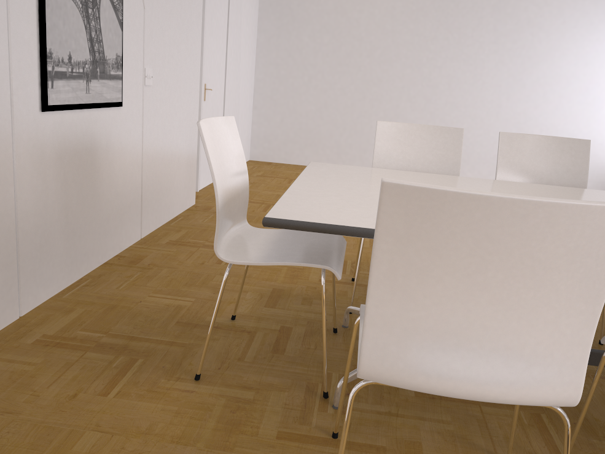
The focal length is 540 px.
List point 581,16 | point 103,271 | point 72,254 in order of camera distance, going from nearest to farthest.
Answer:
point 72,254
point 103,271
point 581,16

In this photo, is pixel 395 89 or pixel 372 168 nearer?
pixel 372 168

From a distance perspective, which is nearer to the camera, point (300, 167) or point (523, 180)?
point (523, 180)

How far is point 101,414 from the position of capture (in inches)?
69.9

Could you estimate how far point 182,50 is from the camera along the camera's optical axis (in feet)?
13.1

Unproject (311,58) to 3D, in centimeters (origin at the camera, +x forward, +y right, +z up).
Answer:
(715, 12, 224)

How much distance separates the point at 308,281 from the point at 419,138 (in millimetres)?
1012

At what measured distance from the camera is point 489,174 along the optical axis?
7242 mm

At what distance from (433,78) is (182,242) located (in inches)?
185

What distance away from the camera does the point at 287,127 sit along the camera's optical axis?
7.42m

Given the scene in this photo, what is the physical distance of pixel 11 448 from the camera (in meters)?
1.59

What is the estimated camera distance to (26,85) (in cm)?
224

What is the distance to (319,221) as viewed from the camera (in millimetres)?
1505

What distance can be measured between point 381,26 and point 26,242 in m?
5.74

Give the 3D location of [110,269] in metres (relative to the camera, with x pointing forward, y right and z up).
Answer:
(3.04, -1.07, -0.24)

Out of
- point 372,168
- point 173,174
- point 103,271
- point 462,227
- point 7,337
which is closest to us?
point 462,227

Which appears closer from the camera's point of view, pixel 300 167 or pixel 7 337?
pixel 7 337

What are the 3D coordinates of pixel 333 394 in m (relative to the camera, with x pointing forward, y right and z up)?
(2.00, 0.11, -0.61)

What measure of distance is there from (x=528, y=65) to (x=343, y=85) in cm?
236

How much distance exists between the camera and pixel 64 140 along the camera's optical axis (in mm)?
2565

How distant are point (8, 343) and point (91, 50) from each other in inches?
56.3

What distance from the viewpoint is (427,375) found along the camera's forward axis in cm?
116

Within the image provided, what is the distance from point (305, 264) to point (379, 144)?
1296mm
